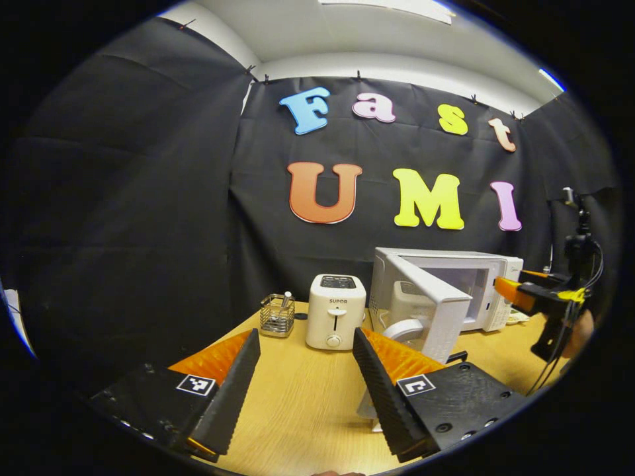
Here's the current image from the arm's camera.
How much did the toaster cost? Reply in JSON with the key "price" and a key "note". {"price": null, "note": "The photo doesn't show what the toaster cost, so I can't tell."}
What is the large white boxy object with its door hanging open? It is a microwave oven.
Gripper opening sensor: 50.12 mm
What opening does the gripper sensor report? The gripper sensor reports an opening of 50.12 mm.
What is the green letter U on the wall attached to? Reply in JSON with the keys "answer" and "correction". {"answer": "a black cloth backdrop", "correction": "The letter U is orange-red, not green."}
How far is the spot at (296, 397) from where the picture was taken? (in m) 0.242 m
please estimate depth for the white toaster at (335, 320)
(in m) 0.406 m
